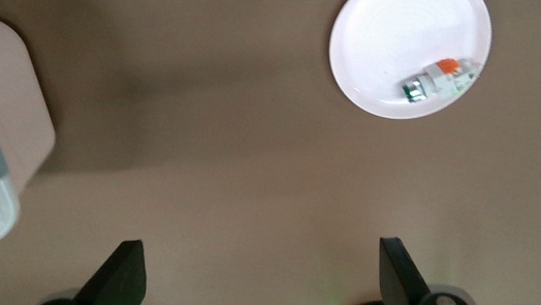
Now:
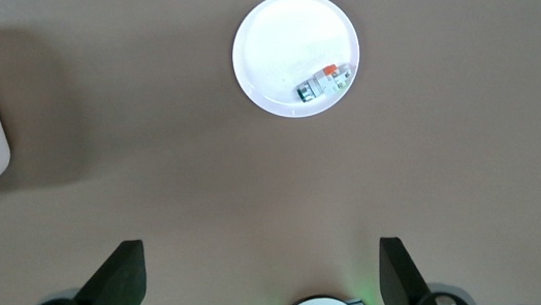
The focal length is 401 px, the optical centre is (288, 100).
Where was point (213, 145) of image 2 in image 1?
[290, 141]
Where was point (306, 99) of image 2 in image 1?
[413, 99]
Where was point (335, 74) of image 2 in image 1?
[456, 74]
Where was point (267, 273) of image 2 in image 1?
[331, 275]
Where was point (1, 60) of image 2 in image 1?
[45, 26]
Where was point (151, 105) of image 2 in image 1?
[221, 91]
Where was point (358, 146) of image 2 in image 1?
[460, 154]
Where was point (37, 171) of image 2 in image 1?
[85, 154]
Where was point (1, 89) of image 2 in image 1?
[45, 60]
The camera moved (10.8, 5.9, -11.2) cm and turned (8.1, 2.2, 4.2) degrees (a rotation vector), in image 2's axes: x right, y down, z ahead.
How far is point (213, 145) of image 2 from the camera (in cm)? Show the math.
In image 1: (290, 141)
Lens distortion: small
Without the rotation = (290, 141) rotated by (-8.1, -2.2, -4.2) degrees = (280, 200)
Shift in x = 280 - 213 = 67 px
Pixels from centre = 280 - 288 = -8 px
Depth = (focal length * move right - pixels from centre * move ahead) / shift = (401 * 10.8 - (-8) * (-11.2)) / 67 = (4330.8 - 89.6) / 67 = 4241.2 / 67 = 63.3 cm
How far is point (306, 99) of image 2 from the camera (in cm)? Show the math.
In image 1: (413, 99)
Lens distortion: small
Without the rotation = (413, 99) rotated by (-8.1, -2.2, -4.2) degrees = (399, 147)
Shift in x = 399 - 306 = 93 px
Pixels from centre = 399 - 288 = 111 px
Depth = (focal length * move right - pixels from centre * move ahead) / shift = (401 * 10.8 - 111 * (-11.2)) / 93 = (4330.8 - (-1243.2)) / 93 = 5574 / 93 = 59.9 cm
